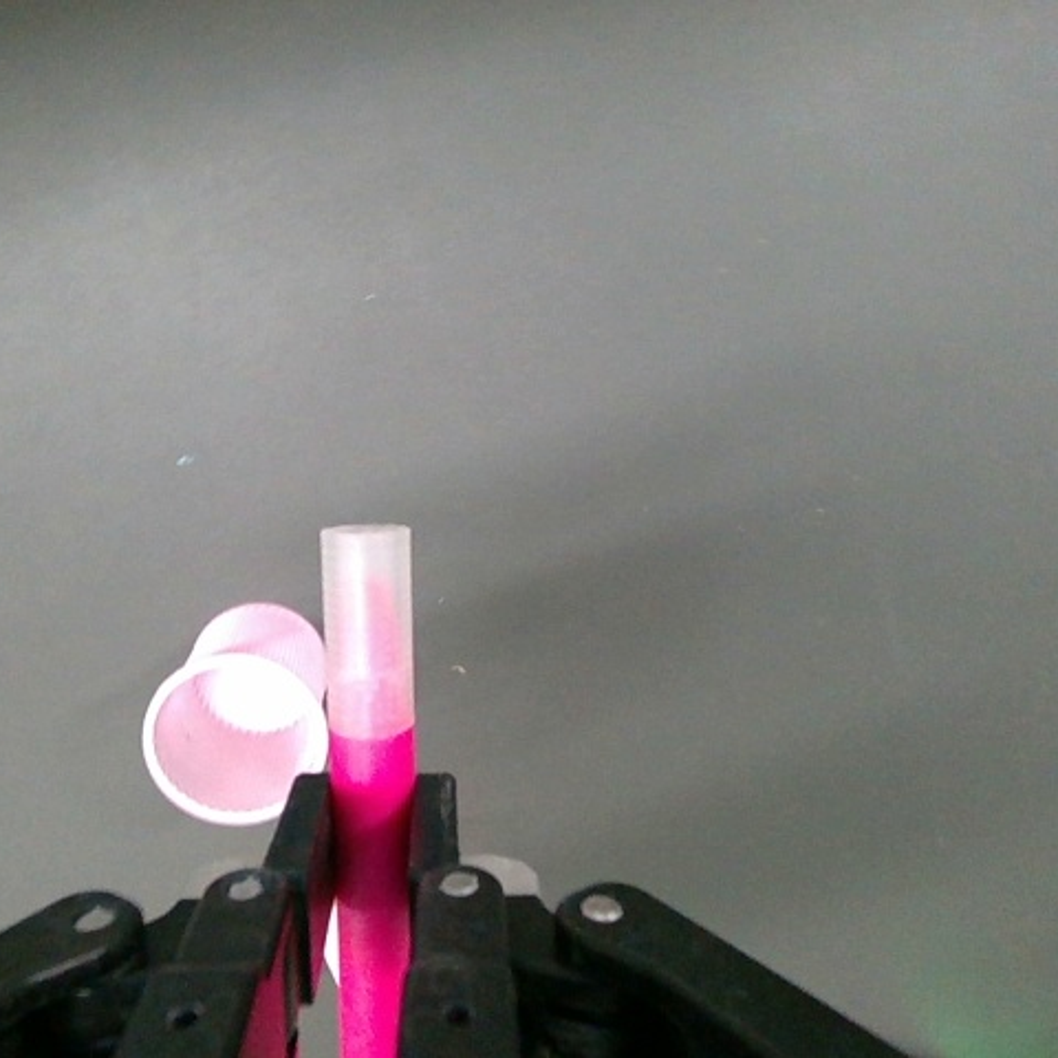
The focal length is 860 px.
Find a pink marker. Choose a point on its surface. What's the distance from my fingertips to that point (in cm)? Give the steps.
Where the fingertips would meet: at (376, 861), depth ≈ 16.4 cm
Pink marker: at (362, 556), depth ≈ 14.4 cm
Forward = object depth - fingertip depth = 14.4 - 16.4 = -2.0 cm
Right of the fingertips ≈ -0.1 cm
Down from the fingertips ≈ -5.9 cm
Straight-line distance = sqrt(forward^2 + right^2 + down^2) = sqrt((-2.0)^2 + (-0.1)^2 + (-5.9)^2) = 6.2 cm
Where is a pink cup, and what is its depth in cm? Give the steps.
Location: (234, 726)
Edges: (234, 609), (234, 823)
Apparent size = 823 - 609 = 214 px
Actual size ≈ 11.9 cm
Depth = focal length * actual size / apparent size = 860 * 11.9 / 214 = 47.8 cm
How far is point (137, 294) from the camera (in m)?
0.462
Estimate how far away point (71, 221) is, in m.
0.452
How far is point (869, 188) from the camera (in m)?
0.474
